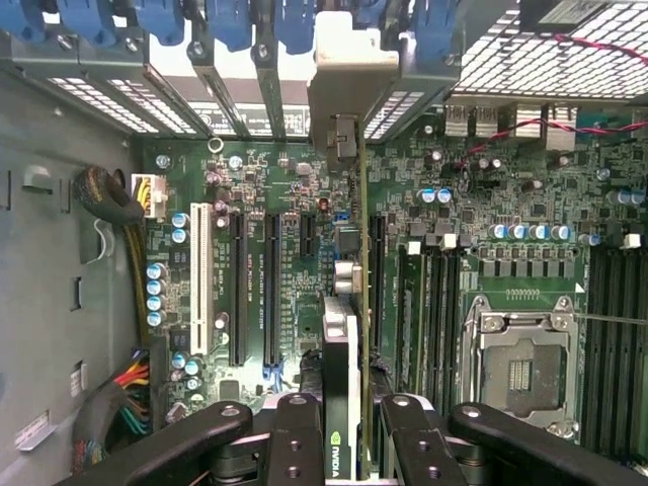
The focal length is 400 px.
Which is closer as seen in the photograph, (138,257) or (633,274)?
(138,257)

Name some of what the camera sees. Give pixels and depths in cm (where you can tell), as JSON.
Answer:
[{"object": "gpu", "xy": [342, 334]}, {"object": "empty CPU socket", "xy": [521, 370], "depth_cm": 25.1}, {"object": "motherboard", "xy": [253, 253], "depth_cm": 23.9}]

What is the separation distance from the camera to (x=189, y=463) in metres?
0.087

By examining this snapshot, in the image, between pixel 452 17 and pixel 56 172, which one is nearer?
pixel 452 17

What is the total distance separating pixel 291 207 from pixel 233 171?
0.131 ft

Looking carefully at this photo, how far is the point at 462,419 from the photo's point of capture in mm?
97

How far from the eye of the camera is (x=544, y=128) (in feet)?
0.713

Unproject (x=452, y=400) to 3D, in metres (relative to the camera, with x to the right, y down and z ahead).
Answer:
(0.081, 0.096, 0.249)

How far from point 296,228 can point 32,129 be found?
13.5 centimetres

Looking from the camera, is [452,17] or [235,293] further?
[235,293]

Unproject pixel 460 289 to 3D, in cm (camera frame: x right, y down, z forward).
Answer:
(8.5, 2.6, 24.7)

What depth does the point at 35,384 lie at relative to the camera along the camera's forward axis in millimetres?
150

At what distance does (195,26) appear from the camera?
0.404 ft

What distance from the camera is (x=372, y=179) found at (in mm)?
242

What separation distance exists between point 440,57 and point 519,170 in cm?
14.6

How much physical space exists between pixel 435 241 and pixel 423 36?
13.3 centimetres

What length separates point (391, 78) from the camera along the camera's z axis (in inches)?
5.30

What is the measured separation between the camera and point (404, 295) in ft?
0.789
